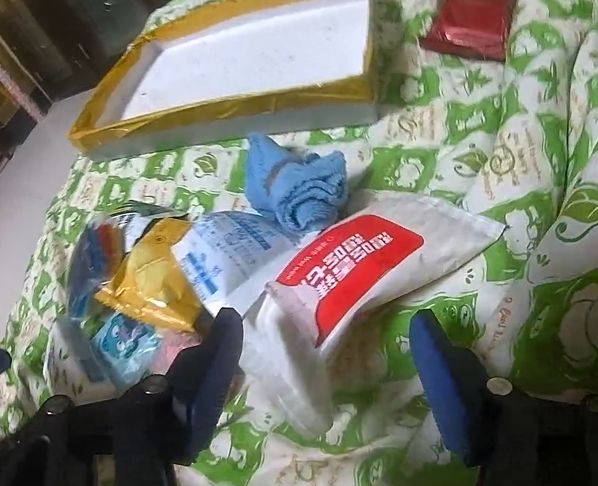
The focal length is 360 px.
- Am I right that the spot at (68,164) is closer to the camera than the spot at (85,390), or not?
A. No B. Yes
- A
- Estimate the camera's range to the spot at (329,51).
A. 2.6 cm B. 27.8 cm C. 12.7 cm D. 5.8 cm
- B
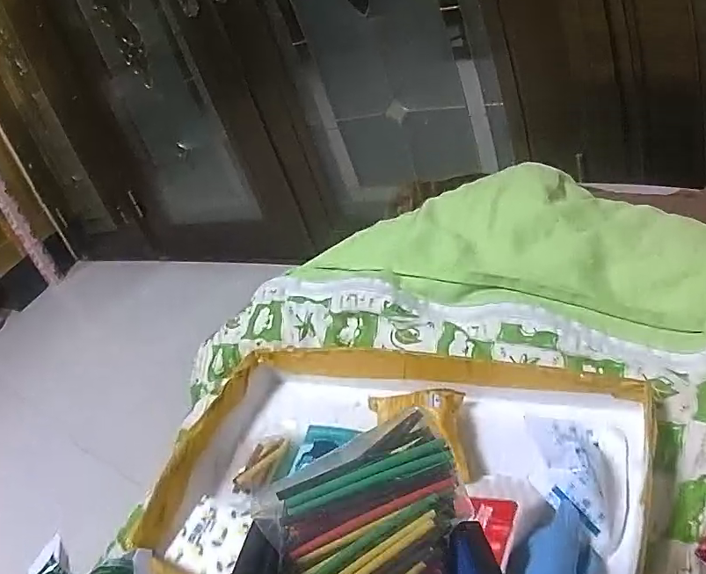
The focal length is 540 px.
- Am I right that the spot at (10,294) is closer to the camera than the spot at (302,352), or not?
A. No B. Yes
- A
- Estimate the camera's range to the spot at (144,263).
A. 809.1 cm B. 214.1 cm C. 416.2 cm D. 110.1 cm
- B
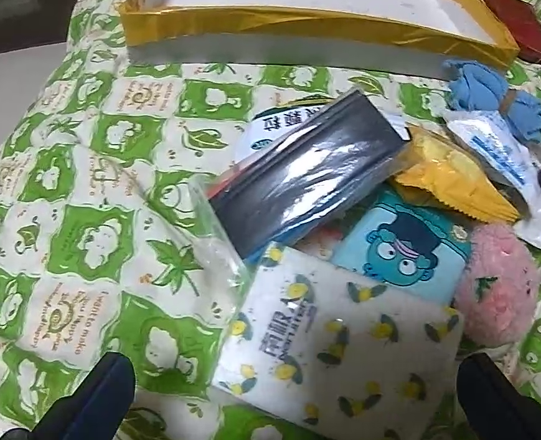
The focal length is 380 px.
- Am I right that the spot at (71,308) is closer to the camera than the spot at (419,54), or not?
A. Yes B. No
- A
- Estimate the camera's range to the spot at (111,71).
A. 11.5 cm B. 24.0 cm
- B
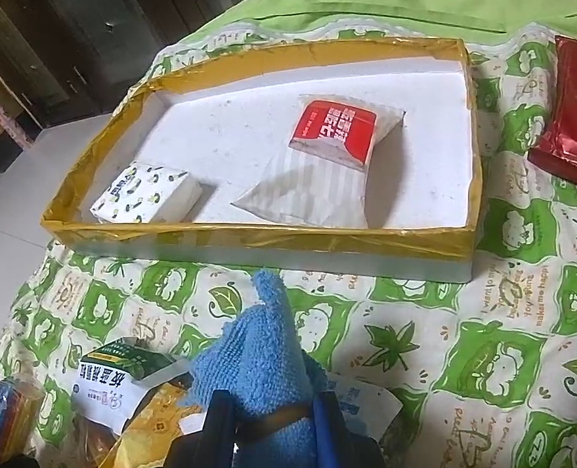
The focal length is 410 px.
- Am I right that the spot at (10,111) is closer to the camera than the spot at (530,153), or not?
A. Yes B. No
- B
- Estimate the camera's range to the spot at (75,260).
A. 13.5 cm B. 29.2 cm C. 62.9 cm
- B
